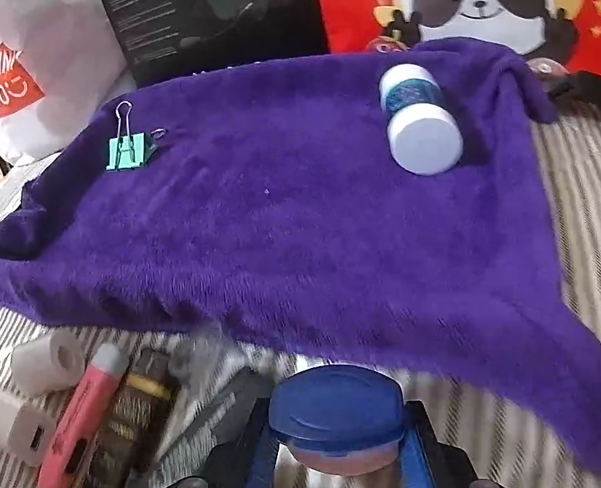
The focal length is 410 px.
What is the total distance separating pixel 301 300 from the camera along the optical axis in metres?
0.13

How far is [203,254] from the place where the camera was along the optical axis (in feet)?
0.67

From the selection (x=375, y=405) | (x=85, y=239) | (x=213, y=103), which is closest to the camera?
(x=375, y=405)

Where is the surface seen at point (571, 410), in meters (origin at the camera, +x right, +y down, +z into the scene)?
(0.084, 0.049, 0.098)

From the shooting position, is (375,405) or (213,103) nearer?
(375,405)

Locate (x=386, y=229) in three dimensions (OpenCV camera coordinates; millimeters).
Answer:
(39, -7, 186)

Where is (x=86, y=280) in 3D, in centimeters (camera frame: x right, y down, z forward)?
(-9.8, 1.3, 16.9)

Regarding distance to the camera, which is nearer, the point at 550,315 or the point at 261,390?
the point at 550,315

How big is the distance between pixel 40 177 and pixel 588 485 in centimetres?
37.8

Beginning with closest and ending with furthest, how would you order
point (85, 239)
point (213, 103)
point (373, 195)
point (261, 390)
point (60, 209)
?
1. point (261, 390)
2. point (373, 195)
3. point (85, 239)
4. point (60, 209)
5. point (213, 103)

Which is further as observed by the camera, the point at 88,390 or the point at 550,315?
the point at 88,390

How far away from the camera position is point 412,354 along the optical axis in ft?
0.42

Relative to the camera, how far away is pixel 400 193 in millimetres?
201

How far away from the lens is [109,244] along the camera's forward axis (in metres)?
0.24

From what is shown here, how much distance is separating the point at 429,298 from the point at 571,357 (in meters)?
0.05

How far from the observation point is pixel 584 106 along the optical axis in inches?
9.47

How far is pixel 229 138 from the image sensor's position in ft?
0.93

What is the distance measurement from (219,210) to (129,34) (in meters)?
0.26

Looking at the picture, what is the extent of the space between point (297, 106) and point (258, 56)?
8.8 centimetres

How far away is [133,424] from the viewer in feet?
0.47

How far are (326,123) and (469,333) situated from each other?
0.622ft

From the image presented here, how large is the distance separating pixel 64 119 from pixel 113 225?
22.0 centimetres

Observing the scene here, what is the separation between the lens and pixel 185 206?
24.0cm
